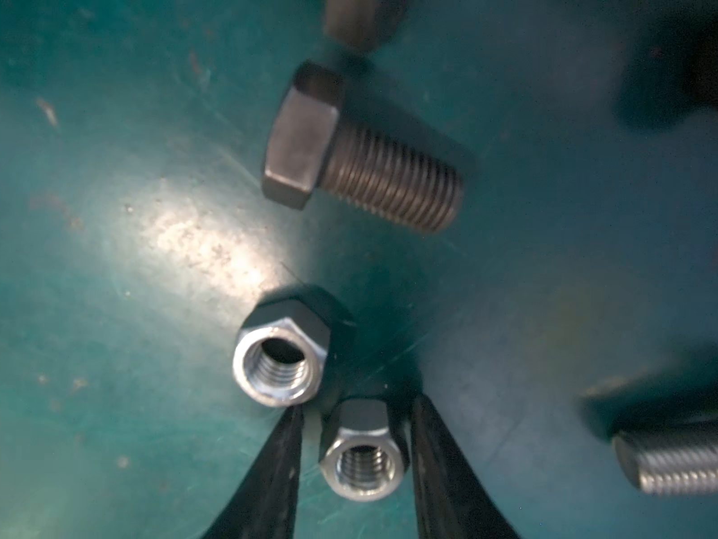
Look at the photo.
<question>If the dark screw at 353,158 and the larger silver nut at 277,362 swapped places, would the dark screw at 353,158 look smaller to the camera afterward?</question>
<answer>Yes.</answer>
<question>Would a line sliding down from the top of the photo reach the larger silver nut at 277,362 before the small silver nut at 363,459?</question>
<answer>Yes.</answer>
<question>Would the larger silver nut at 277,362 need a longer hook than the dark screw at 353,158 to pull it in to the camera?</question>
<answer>Yes.</answer>
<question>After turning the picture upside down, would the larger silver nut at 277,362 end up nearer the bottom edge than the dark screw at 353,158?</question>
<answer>No.</answer>
